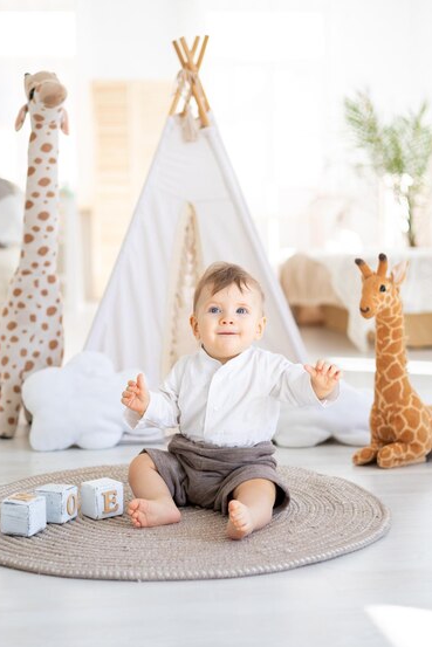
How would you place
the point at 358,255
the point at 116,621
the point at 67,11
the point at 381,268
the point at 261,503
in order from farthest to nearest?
the point at 67,11, the point at 358,255, the point at 381,268, the point at 261,503, the point at 116,621

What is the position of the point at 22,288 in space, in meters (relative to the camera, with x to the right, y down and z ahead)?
(-0.58, -0.10, 2.82)

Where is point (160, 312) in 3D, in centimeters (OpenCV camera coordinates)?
(-17, -3, 298)

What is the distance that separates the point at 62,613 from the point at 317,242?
6276 millimetres

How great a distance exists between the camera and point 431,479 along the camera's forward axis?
2247 mm

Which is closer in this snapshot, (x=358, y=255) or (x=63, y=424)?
(x=63, y=424)

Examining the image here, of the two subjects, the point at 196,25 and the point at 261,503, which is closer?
the point at 261,503

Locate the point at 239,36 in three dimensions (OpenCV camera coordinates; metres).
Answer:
(0.19, -2.29, 7.56)

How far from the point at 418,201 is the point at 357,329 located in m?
2.86

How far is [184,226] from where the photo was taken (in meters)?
2.99

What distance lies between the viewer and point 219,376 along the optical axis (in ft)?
6.40

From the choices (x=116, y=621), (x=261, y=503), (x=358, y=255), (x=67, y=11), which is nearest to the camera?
(x=116, y=621)

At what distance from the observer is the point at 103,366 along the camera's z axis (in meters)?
2.74

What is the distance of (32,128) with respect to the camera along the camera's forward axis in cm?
290

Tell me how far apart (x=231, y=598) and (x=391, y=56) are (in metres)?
6.90

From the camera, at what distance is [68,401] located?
2624 mm

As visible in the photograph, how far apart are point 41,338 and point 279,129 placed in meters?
5.19

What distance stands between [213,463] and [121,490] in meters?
0.19

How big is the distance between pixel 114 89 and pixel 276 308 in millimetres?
5064

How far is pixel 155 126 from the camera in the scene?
7.58 m

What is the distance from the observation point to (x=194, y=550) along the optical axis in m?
1.67

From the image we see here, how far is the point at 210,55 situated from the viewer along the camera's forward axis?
755 centimetres

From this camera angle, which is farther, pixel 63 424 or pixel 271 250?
pixel 271 250
